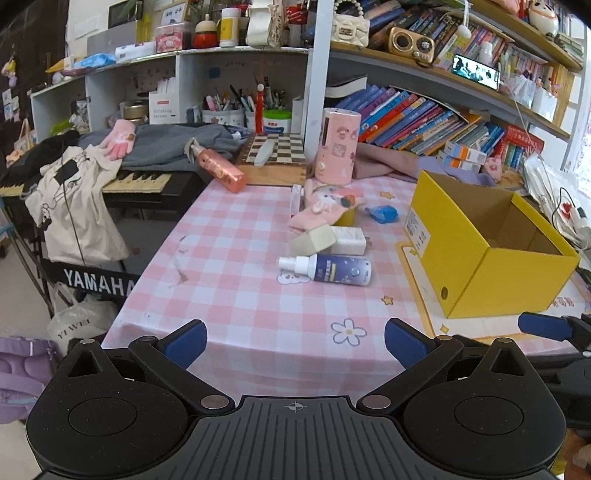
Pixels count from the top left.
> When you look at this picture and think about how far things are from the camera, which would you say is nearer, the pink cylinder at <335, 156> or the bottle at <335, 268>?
The bottle
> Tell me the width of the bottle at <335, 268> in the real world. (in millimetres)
32 mm
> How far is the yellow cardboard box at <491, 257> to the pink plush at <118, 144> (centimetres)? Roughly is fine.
77 cm
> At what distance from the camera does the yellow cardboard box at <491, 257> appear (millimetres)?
240 mm
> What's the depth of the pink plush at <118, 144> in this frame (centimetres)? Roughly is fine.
54 cm
